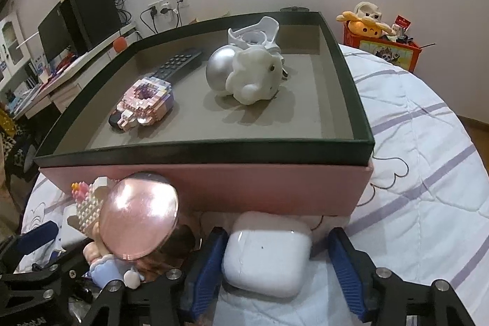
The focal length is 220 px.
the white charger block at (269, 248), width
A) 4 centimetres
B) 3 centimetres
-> A
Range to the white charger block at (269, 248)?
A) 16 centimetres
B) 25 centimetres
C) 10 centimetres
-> C
